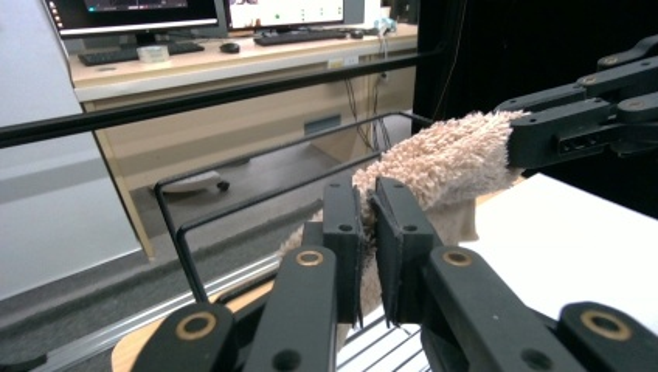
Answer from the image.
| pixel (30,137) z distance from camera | 75.5 centimetres |
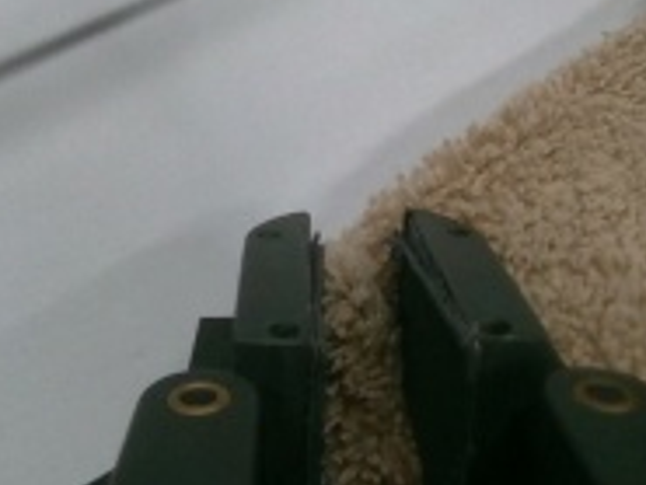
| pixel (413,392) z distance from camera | 8.4 centimetres |
